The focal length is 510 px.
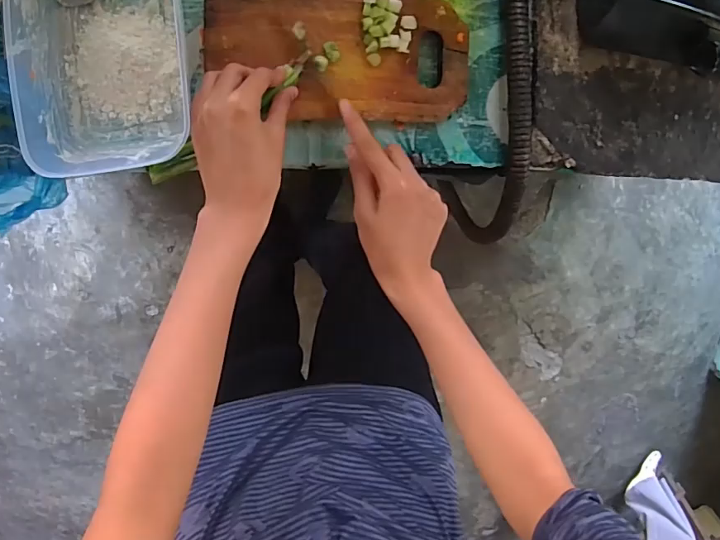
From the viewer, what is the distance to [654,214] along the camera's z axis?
1.630 m

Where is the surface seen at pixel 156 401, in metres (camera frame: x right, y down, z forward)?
(-0.126, 0.086, 0.297)

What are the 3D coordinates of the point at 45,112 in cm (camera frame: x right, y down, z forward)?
(-25.4, -12.7, 34.3)

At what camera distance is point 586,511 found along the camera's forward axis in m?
0.295

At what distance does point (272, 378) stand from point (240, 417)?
0.398ft

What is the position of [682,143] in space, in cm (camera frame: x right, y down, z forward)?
(41.6, -14.7, 53.6)

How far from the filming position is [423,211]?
425 mm

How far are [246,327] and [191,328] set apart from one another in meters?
0.367

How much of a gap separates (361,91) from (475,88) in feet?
0.393

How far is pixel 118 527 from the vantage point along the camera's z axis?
248 mm

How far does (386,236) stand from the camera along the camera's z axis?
408 millimetres

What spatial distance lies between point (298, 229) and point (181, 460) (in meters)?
0.951

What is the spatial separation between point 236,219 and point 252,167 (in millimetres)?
38

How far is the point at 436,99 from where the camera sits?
1.450 feet

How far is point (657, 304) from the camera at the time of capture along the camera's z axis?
1827 mm

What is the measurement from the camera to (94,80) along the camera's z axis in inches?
14.42

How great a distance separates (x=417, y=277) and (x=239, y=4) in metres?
0.271

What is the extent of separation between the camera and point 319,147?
44.5 centimetres
